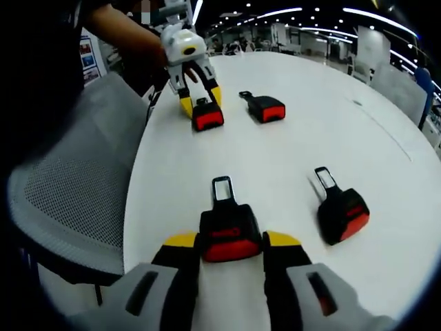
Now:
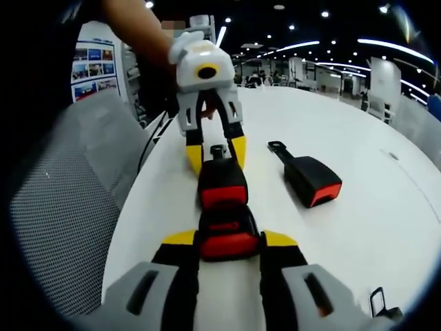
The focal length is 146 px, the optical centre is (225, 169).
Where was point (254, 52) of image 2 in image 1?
[234, 20]
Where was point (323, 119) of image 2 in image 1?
[292, 76]
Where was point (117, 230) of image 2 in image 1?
[137, 160]
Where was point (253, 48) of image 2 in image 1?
[233, 17]
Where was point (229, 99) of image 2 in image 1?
[205, 65]
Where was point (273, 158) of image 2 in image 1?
[242, 102]
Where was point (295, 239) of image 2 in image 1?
[254, 138]
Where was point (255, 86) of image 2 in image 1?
[235, 53]
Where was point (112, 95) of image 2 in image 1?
[115, 76]
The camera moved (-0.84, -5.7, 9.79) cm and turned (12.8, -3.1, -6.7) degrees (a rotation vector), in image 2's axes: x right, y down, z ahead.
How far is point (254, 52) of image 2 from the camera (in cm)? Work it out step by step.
Same point in image 1: (234, 20)
Lens distortion: too large to triangulate
Estimated depth: about 452.8 cm
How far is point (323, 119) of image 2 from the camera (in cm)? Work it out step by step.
Same point in image 1: (292, 76)
Lens distortion: too large to triangulate
Estimated depth: about 38.4 cm
